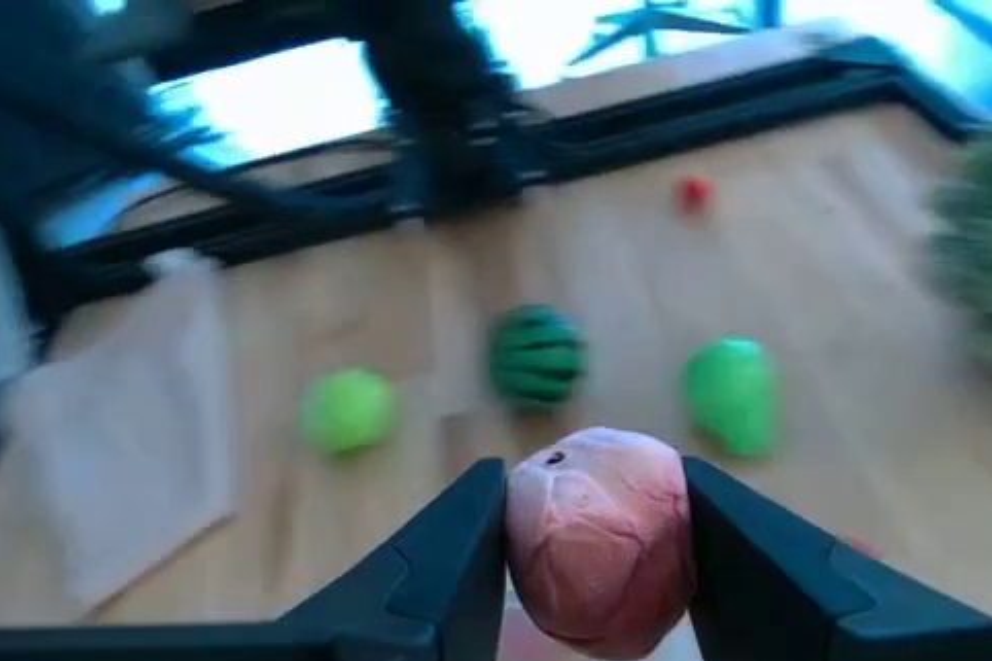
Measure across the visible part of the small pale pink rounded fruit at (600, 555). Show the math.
Real size ≈ 3.3 cm
Endpoints: (593, 429), (607, 657)
Size in pixels = √((607 - 593)² + (657 - 429)²) = 228 px
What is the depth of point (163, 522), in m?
0.39
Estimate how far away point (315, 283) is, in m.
0.53
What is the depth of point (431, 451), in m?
0.40
